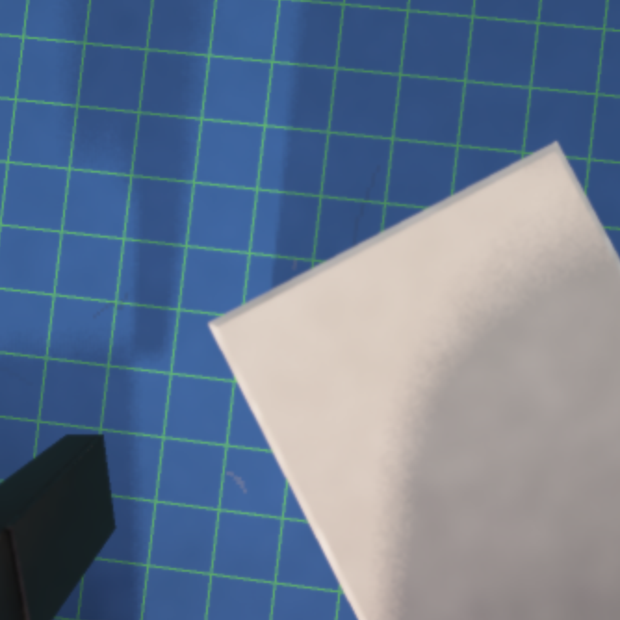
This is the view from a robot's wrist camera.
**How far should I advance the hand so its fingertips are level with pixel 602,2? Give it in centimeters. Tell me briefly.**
Something like 3.8 centimetres.

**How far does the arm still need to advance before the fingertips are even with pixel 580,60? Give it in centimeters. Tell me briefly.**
3.5 centimetres from the fingertips.

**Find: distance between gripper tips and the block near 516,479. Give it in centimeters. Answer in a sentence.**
It's 2.8 centimetres.

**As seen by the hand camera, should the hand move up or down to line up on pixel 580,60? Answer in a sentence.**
That's a move up.

